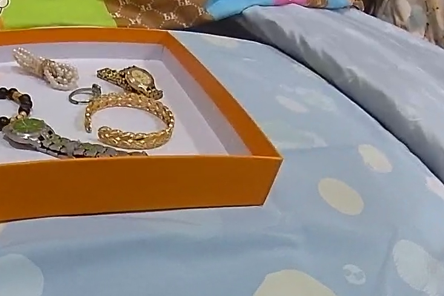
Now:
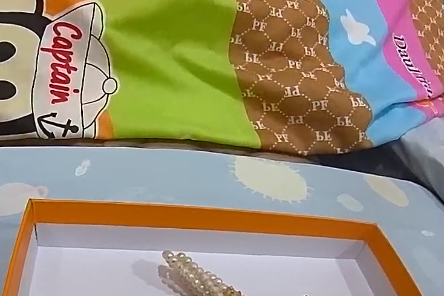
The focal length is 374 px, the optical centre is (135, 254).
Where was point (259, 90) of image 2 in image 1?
out of view
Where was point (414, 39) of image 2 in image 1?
out of view
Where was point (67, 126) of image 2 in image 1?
out of view
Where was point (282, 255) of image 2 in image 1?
[96, 55]
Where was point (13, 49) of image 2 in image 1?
out of view
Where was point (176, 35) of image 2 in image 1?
out of view
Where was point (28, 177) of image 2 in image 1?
out of view
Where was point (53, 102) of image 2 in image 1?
out of view
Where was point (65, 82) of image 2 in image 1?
out of view
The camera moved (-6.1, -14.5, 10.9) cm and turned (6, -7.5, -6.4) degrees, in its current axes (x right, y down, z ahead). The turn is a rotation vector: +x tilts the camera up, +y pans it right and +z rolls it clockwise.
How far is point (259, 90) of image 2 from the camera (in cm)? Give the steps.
Same point in image 1: out of view, so can't triangulate
Depth by eye ≈ 34.4 cm
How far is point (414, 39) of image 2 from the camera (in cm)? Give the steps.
Same point in image 1: out of view, so can't triangulate
Depth by eye ≈ 40.8 cm
